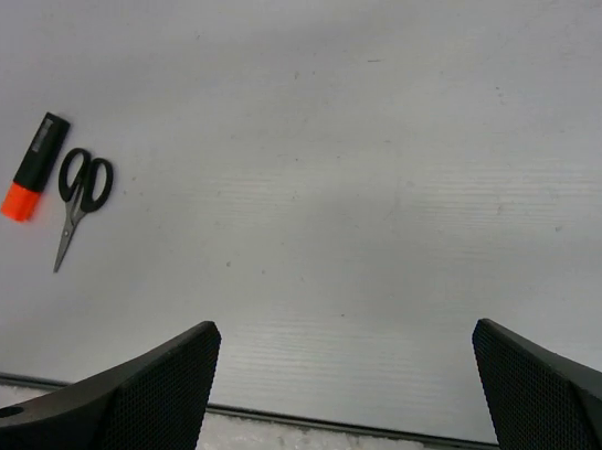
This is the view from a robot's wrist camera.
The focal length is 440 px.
Ignoring sideways offset, the scissors at x=80, y=199 are ahead of the fingertips along the tool axis by 221 mm.
Depth-wise, along the approach, the orange highlighter at x=35, y=165 lies in front of the fingers by 245 mm.
In the photo, the orange highlighter at x=35, y=165 is found to the left of the gripper.
The side offset from the fingertips to the scissors at x=80, y=199 works out to 247 mm left.
